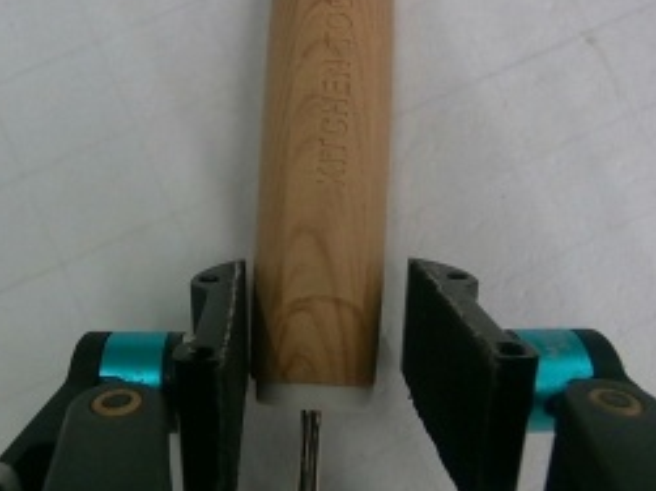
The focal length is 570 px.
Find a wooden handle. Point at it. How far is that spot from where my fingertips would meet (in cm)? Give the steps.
Where the fingertips would meet: at (313, 319), depth ≈ 11.2 cm
Wooden handle: at (328, 84), depth ≈ 9.0 cm
Forward = object depth - fingertip depth = 9.0 - 11.2 = -2.2 cm
Right of the fingertips ≈ 0.1 cm
Down from the fingertips ≈ -3.8 cm
Straight-line distance = sqrt(forward^2 + right^2 + down^2) = sqrt((-2.2)^2 + 0.1^2 + (-3.8)^2) = 4.4 cm
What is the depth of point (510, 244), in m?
0.11
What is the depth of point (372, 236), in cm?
8.8
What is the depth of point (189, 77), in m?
0.12
